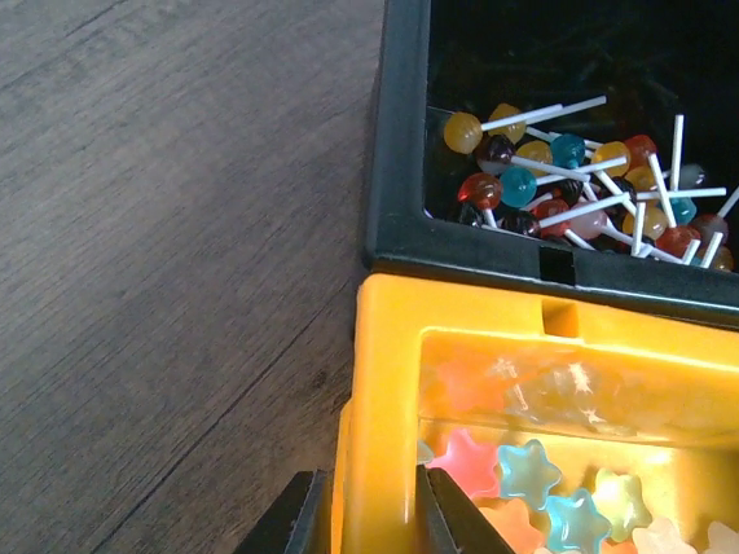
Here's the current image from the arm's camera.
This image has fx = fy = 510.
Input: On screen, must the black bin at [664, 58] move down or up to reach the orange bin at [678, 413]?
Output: down
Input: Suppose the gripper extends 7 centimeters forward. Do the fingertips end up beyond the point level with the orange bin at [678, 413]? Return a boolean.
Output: true
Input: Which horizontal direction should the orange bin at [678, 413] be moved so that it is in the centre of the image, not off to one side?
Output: left
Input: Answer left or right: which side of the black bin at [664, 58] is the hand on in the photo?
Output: left
